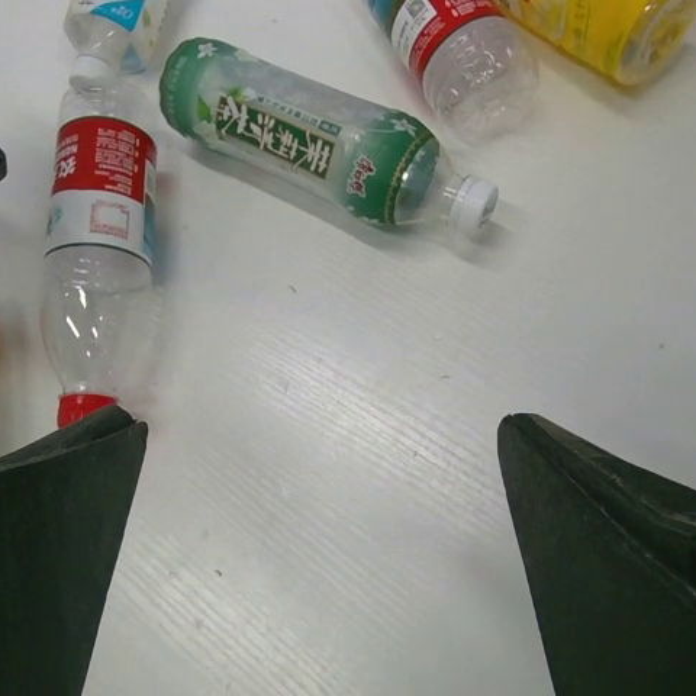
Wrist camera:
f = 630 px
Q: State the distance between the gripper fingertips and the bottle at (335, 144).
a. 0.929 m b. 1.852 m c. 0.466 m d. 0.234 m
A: d. 0.234 m
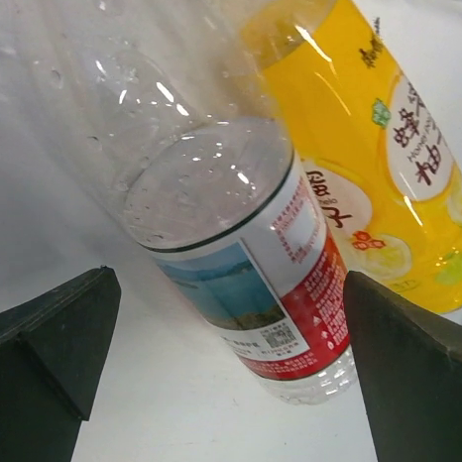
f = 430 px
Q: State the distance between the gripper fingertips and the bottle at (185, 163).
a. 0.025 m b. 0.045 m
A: b. 0.045 m
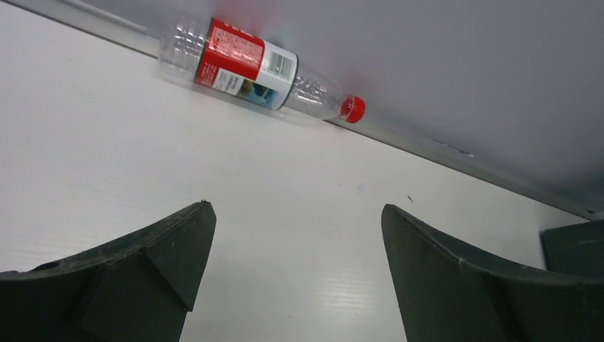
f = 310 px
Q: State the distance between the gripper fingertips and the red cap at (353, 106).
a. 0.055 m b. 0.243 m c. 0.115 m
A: b. 0.243 m
